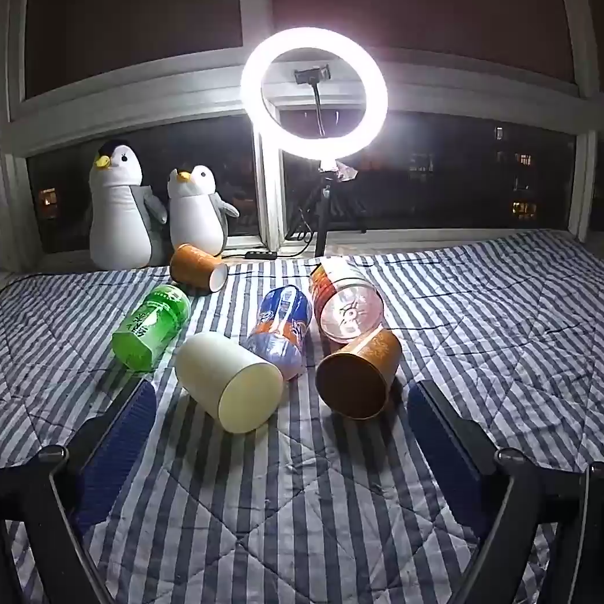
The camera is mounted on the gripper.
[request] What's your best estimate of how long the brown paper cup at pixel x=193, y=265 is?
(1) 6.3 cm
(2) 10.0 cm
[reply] (2)
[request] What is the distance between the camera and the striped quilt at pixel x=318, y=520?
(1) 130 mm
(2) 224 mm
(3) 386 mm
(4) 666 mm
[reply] (2)
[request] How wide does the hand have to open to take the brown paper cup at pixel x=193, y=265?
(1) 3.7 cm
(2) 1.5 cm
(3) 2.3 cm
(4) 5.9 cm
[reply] (4)
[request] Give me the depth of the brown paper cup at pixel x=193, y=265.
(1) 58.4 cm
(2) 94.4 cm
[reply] (1)
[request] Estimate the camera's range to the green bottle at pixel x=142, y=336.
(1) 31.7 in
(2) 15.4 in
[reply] (2)
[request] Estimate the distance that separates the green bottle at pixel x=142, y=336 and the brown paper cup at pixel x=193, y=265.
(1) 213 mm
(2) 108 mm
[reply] (1)
